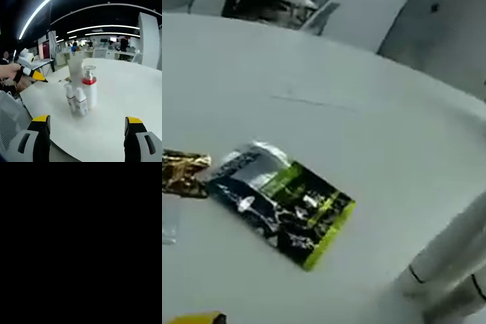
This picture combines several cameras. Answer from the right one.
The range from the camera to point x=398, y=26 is 338.6 centimeters.
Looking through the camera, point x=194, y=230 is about 22.8 centimeters away.
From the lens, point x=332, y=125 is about 46.4 centimeters away.
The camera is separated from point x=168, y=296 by 17.1 centimeters.
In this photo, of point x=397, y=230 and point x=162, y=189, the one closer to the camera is point x=162, y=189.
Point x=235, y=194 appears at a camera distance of 27.6 centimeters.
